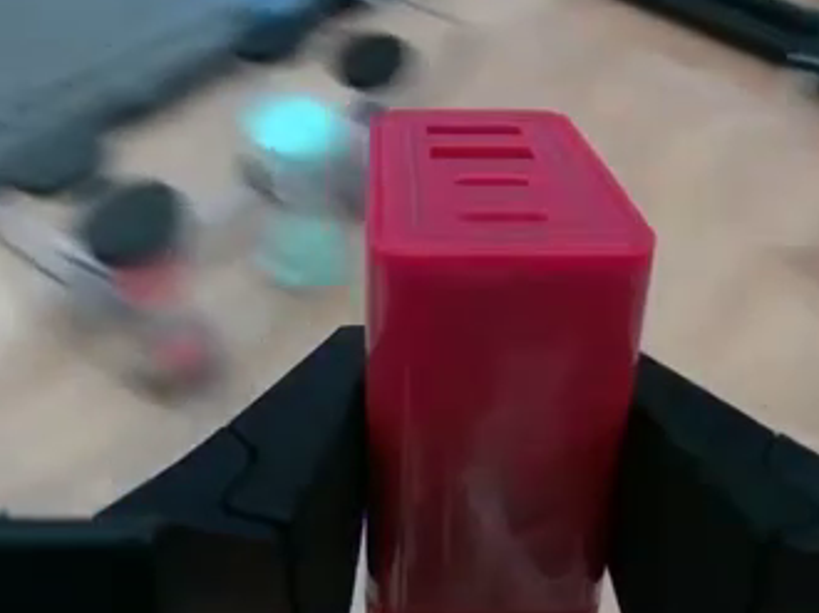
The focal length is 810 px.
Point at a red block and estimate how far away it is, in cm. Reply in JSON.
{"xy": [507, 229], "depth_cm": 7.8}
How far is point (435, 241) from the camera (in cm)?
7.5
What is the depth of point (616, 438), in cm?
8.4
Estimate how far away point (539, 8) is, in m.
0.68
